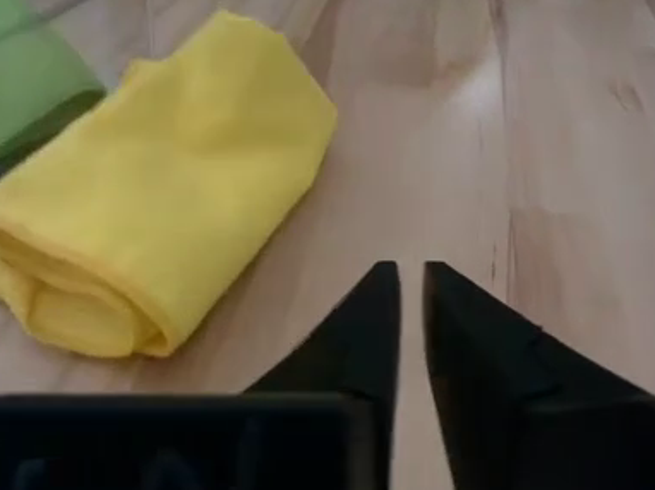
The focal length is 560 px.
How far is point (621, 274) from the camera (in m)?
0.249
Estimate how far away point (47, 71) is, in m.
0.272
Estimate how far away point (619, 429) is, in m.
0.042
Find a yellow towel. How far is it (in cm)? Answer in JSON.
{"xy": [160, 175], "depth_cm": 20.1}
